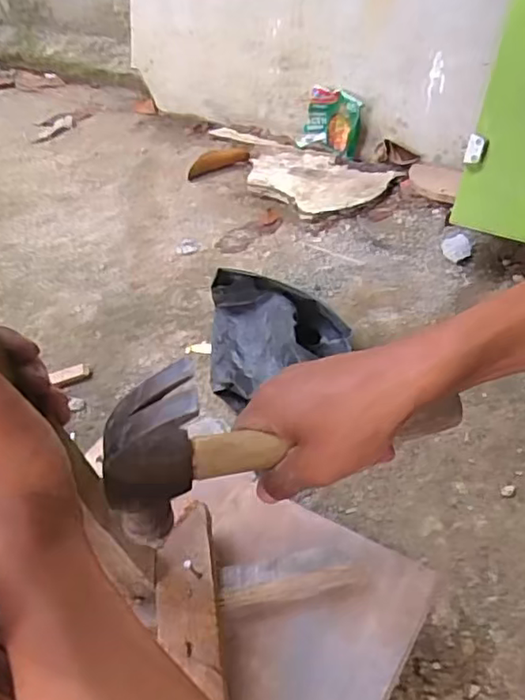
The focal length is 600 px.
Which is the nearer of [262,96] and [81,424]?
[81,424]

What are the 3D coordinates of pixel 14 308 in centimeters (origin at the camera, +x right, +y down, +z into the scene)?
(-36.2, -6.5, 94.7)

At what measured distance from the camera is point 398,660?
0.411 metres

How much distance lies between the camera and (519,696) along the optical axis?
47.3cm

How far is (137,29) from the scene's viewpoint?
1.314m

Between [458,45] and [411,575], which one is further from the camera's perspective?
[458,45]

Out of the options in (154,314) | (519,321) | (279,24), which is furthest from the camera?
(279,24)

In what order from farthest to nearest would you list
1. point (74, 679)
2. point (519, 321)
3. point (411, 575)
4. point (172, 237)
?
1. point (172, 237)
2. point (411, 575)
3. point (519, 321)
4. point (74, 679)

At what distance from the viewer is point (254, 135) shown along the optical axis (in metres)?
1.240

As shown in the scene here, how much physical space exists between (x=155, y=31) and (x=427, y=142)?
2.109 feet

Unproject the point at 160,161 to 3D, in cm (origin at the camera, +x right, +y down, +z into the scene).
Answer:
(-19.9, -38.3, 123.2)

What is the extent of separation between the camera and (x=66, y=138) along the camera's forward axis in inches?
53.31

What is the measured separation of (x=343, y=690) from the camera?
405 millimetres

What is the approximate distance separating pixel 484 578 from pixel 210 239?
0.690 metres

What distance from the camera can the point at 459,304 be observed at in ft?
2.670

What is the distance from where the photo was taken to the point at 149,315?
0.898 m

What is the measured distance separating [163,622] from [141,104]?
4.194ft

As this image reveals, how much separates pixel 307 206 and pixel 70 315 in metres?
0.415

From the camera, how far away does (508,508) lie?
58.5 centimetres

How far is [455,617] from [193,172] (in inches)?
35.55

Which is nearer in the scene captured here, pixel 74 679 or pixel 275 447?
pixel 74 679

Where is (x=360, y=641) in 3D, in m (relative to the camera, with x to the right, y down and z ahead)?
(0.070, 0.204, 0.422)

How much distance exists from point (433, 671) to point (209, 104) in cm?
118.2
